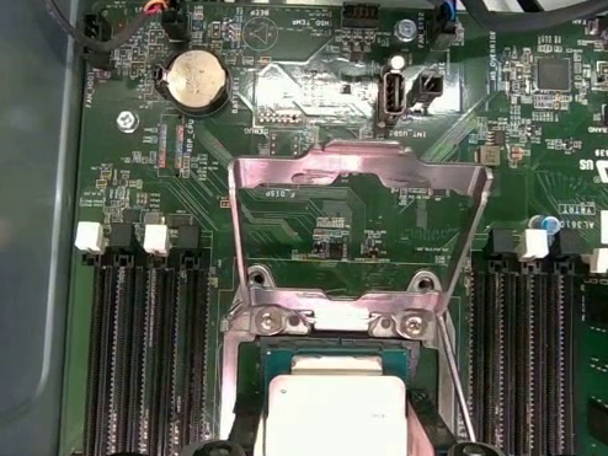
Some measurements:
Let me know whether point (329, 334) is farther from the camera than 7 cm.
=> Yes.
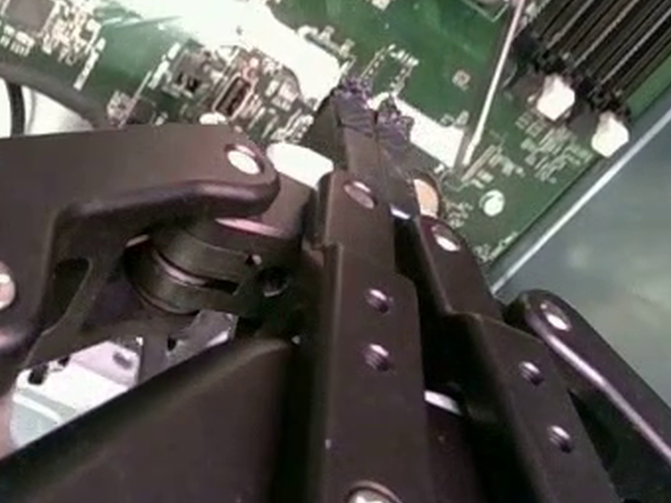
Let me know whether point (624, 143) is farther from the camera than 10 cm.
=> Yes.
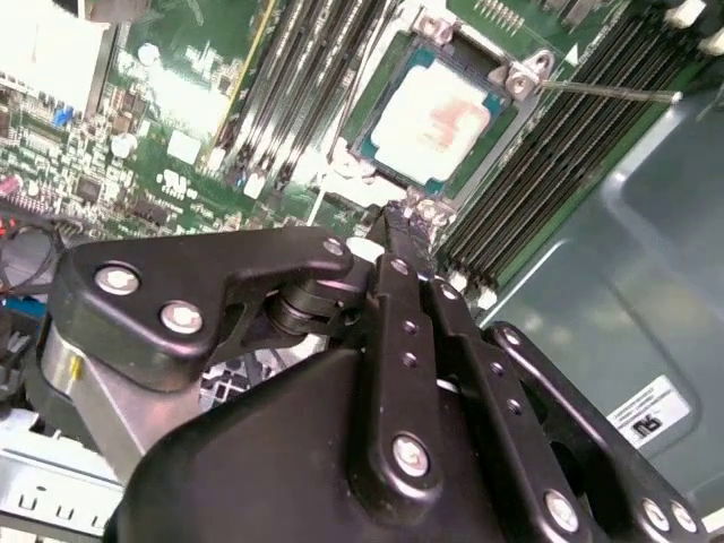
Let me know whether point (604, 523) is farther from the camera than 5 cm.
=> Yes.
